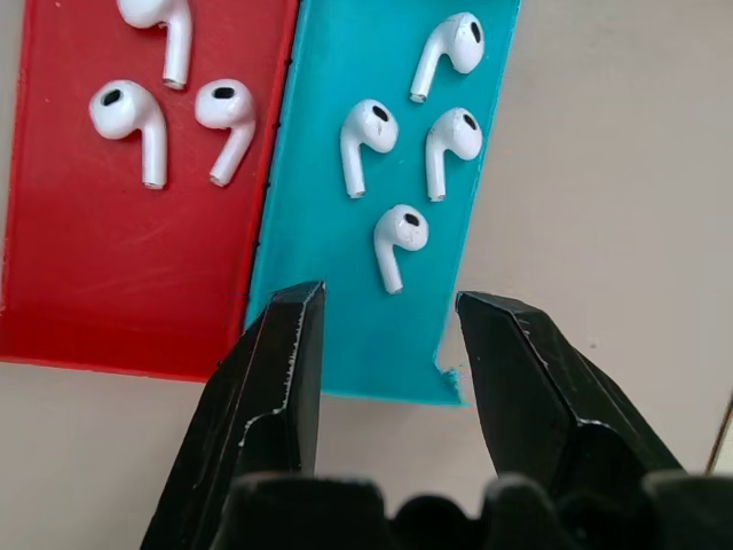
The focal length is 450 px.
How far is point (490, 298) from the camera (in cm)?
9.0
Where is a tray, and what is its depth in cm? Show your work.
Position in the image: (126, 277)
Opposite edges: (125, 372), (160, 29)
Apparent size = sqrt((160 - 125)**2 + (372 - 29)**2) = 345 px
Actual size ~ 9.8 cm
Depth = focal length * actual size / apparent size = 450 * 9.8 / 345 = 12.8 cm
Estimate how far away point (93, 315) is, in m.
0.138
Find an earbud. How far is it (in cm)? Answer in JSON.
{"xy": [123, 108], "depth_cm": 12.1}
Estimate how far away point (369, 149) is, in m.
0.146
